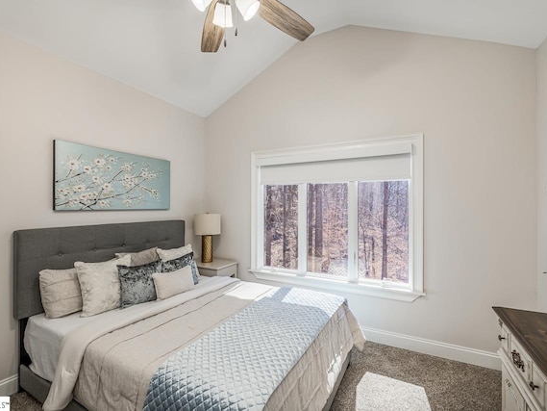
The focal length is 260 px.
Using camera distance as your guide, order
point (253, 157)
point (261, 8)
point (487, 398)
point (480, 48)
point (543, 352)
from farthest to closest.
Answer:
1. point (253, 157)
2. point (480, 48)
3. point (487, 398)
4. point (261, 8)
5. point (543, 352)

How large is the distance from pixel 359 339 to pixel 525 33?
2676mm

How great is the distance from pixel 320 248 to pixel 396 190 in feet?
3.40

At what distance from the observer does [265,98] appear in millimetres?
3257

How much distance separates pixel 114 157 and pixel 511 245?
3617mm

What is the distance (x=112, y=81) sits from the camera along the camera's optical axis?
260 cm

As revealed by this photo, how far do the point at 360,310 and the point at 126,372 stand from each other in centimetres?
220

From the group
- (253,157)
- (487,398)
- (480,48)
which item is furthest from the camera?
(253,157)

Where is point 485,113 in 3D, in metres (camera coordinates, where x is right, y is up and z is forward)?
(1.80, 0.78, 2.25)

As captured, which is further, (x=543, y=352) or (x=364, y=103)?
(x=364, y=103)

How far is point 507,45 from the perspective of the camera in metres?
2.17

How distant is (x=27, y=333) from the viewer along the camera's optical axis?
1.93 metres

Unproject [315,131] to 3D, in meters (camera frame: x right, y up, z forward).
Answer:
(0.47, 0.82, 2.95)

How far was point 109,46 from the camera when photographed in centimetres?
230

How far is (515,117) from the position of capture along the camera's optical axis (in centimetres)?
216

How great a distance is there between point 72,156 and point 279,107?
7.02 ft

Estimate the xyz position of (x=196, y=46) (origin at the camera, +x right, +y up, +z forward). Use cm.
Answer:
(-76, 158, 263)

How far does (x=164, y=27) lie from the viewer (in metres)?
2.35

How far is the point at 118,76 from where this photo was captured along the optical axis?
2.60 meters

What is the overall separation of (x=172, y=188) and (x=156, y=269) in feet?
4.06

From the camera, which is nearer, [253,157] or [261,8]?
[261,8]

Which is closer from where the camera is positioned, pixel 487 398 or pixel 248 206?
pixel 487 398

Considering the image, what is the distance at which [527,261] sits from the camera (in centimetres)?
215
